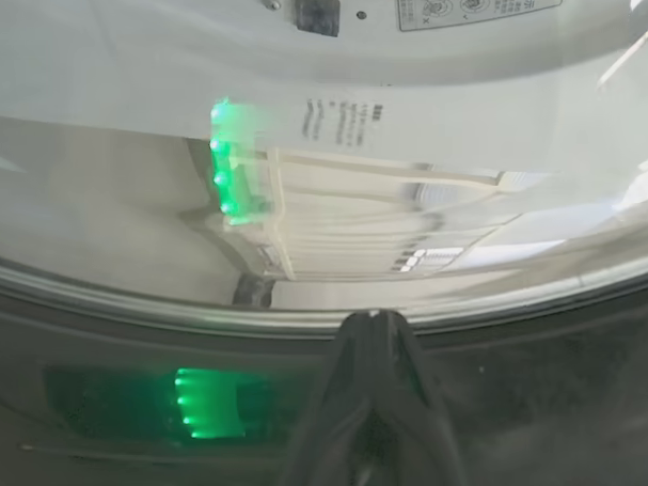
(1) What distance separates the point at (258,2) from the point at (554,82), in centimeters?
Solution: 14 centimeters or so.
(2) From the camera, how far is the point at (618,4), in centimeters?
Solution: 20 centimeters or so.
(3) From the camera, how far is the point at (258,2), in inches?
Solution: 9 inches from the camera.
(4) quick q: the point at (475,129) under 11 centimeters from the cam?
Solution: Nope
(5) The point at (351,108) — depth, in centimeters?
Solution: Estimated at 26 centimeters.
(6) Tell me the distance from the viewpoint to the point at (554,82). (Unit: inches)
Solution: The depth is 9 inches.
